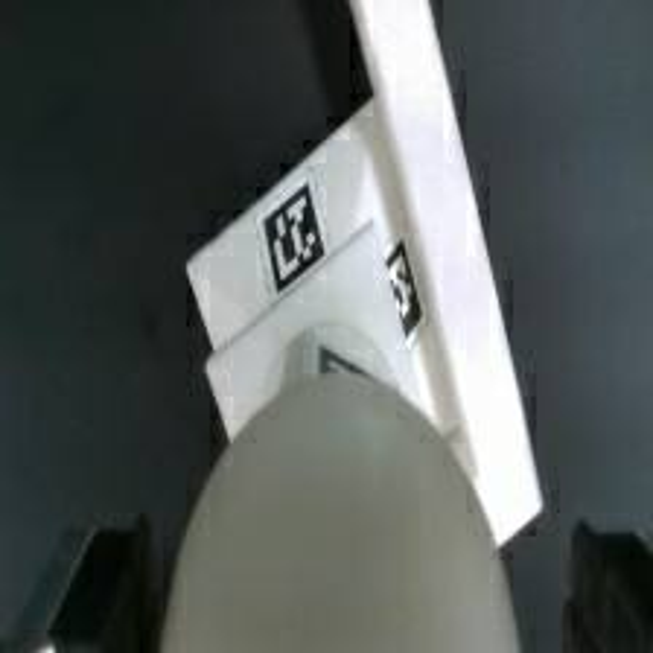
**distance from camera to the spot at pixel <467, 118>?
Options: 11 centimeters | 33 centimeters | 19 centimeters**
19 centimeters

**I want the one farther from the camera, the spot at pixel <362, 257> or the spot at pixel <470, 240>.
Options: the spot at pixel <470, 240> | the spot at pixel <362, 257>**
the spot at pixel <470, 240>

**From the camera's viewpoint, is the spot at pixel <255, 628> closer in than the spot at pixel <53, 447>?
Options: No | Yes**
Yes

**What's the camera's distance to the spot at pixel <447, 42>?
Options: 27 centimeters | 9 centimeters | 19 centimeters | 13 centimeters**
19 centimeters

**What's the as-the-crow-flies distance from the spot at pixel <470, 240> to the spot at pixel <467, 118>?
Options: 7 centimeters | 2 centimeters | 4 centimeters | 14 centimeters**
4 centimeters

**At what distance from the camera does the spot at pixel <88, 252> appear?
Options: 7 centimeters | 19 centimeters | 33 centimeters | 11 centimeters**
19 centimeters

